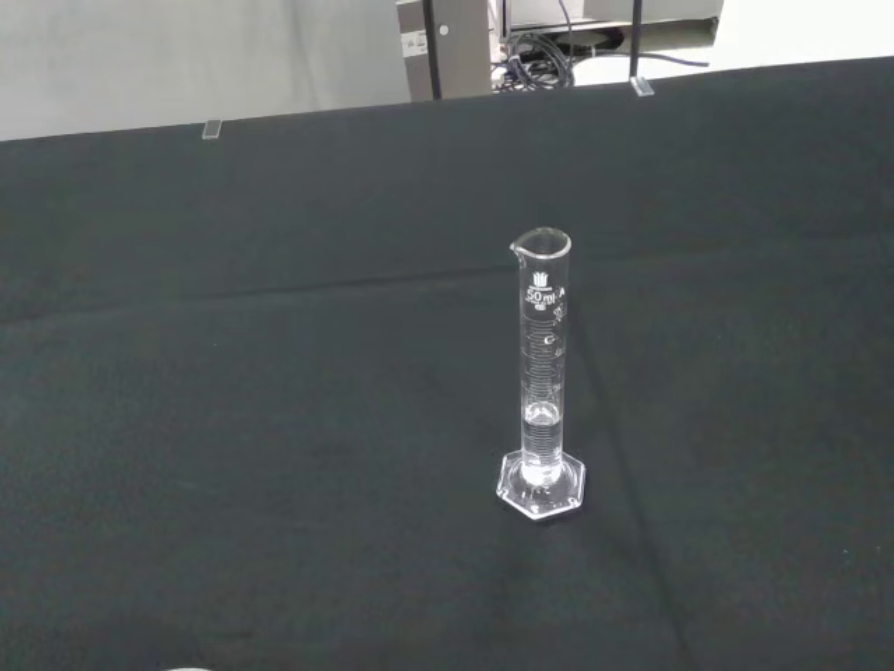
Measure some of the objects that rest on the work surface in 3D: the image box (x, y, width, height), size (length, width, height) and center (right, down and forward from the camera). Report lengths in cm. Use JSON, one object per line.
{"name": "clear glass graduated cylinder", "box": [511, 228, 60, 258], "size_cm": [2.7, 2.6, 19.7], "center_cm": [5.6, 2.7, 50.6]}

